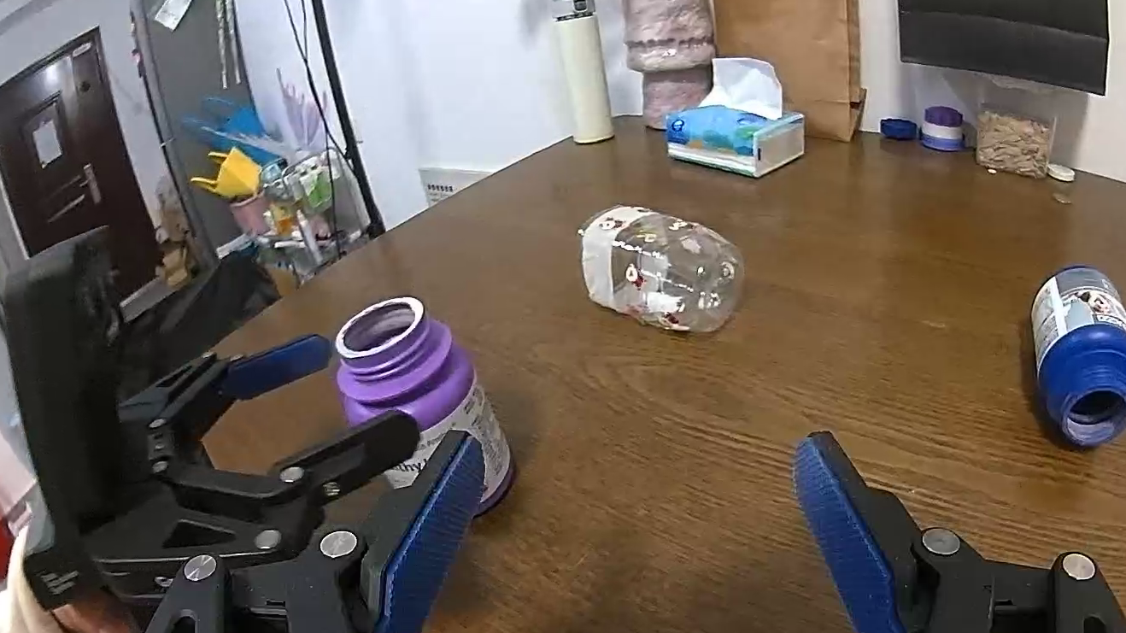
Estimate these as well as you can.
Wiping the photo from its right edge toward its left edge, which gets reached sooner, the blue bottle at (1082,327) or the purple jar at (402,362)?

the blue bottle

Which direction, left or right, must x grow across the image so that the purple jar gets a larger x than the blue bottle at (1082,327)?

left

